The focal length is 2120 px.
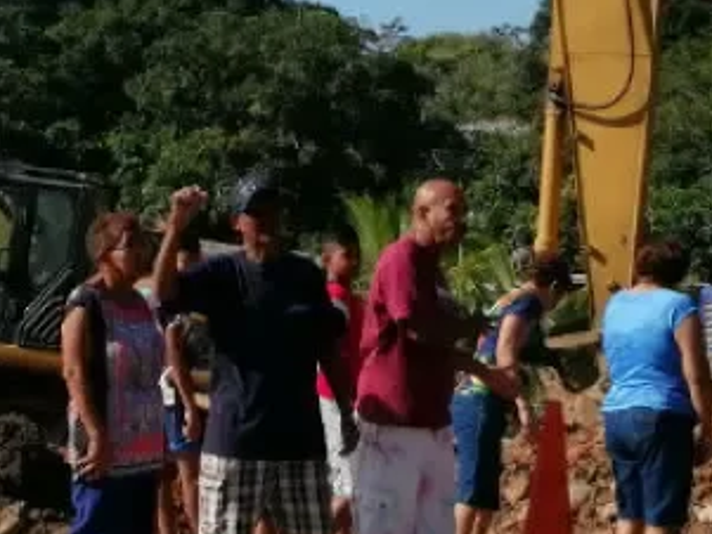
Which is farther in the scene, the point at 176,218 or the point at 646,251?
the point at 646,251

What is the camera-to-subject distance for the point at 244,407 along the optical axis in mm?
8236

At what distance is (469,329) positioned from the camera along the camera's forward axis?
29.7ft

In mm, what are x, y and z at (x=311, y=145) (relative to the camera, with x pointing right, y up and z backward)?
(-833, 2255, -39302)

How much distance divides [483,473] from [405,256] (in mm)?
1977

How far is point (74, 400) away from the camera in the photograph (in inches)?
325

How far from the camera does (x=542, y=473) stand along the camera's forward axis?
9.08 m

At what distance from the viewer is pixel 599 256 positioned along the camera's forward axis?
16145 millimetres

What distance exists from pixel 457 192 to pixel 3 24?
3973cm

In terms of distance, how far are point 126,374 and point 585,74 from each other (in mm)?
8420

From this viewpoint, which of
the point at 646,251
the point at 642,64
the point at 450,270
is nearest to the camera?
the point at 646,251

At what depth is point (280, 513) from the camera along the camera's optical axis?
8.25 meters

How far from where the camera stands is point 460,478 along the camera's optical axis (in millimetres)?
10267

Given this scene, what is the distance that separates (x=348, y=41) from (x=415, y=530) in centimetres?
3288

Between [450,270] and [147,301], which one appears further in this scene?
[450,270]

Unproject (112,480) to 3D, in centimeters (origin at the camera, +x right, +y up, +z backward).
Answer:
(-95, -84, -830)

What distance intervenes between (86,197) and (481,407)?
7.05 meters

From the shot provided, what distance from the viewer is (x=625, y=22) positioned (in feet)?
53.1

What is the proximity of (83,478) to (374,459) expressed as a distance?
3.83ft

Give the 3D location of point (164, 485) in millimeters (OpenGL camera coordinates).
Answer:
(-1065, -1217, -11785)

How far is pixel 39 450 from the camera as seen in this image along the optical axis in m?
14.8

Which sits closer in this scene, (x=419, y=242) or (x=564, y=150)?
(x=419, y=242)

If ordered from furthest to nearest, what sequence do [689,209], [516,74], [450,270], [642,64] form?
[516,74] > [689,209] > [450,270] > [642,64]
